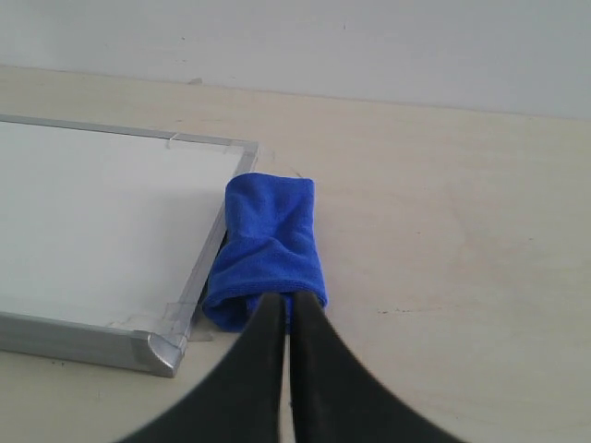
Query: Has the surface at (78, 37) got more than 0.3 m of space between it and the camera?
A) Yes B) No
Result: A
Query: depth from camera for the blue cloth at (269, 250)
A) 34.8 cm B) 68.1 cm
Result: A
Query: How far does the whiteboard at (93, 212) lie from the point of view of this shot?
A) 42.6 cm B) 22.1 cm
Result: A
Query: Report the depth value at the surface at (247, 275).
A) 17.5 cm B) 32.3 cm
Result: B
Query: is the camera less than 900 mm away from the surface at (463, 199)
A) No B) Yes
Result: B
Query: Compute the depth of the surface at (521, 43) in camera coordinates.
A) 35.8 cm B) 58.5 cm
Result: B
